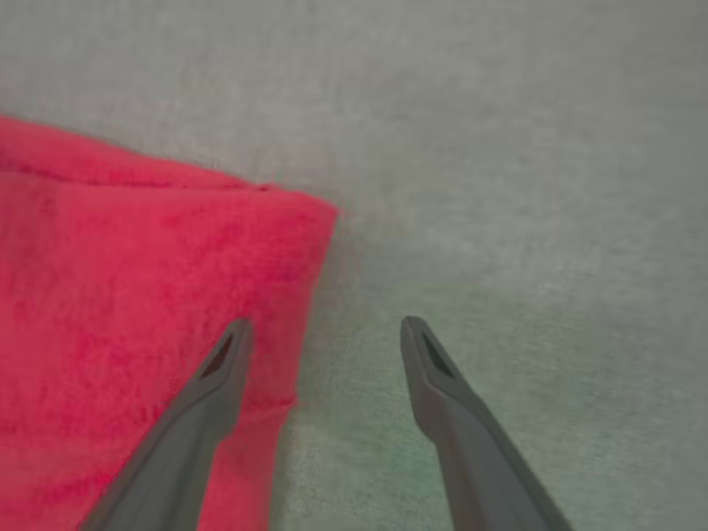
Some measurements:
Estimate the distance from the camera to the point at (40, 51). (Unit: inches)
7.7 inches

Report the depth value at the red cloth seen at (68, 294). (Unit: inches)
5.9 inches

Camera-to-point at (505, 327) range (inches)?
6.8 inches

